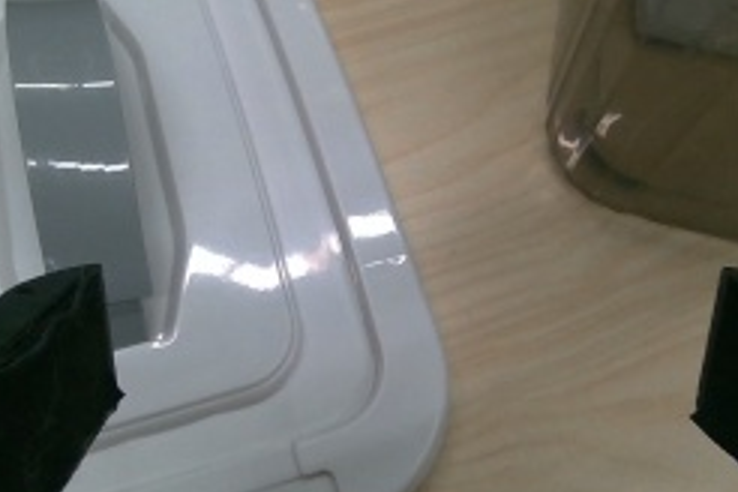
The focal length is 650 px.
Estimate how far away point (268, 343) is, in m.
0.179
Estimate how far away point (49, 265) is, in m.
0.158
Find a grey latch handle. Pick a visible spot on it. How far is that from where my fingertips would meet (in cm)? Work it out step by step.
Where the fingertips would meet: at (403, 304), depth ~ 11.4 cm
Grey latch handle: at (76, 145), depth ~ 16.1 cm
Ahead = object depth - fingertip depth = 16.1 - 11.4 = 4.7 cm
Right of the fingertips ~ -7.7 cm
Down from the fingertips ~ -3.6 cm
Total distance = sqrt(ahead**2 + right**2 + down**2) = sqrt(4.7**2 + (-7.7)**2 + (-3.6)**2) = 9.7 cm
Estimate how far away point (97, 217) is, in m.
0.161
